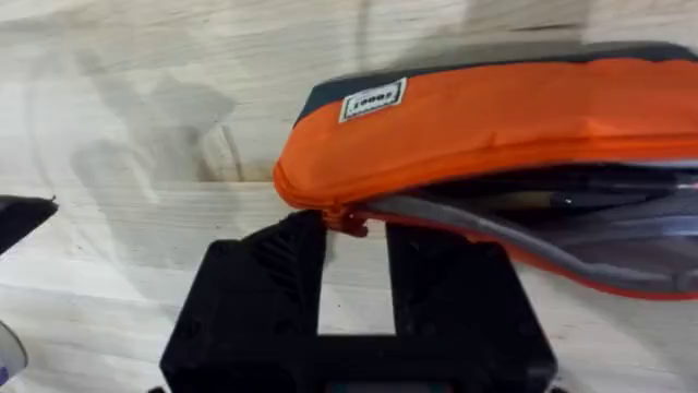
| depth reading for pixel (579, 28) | 20.6 cm |
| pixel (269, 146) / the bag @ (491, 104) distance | 17.4 cm |
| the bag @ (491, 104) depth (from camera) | 16.4 cm |
